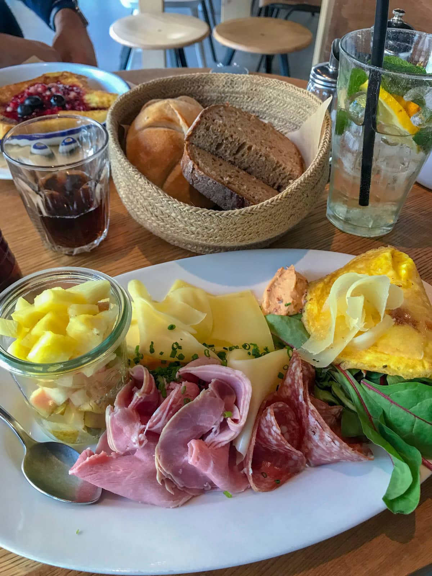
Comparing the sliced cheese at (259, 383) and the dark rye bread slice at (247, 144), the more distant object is the dark rye bread slice.
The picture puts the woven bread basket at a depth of 48 centimetres.
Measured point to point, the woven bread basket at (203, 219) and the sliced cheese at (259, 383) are 15 centimetres apart.
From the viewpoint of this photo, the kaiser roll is 55 centimetres away.
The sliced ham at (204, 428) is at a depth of 41 centimetres.
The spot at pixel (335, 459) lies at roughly 41 centimetres from the camera.
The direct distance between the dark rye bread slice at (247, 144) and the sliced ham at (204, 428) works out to 28 centimetres.
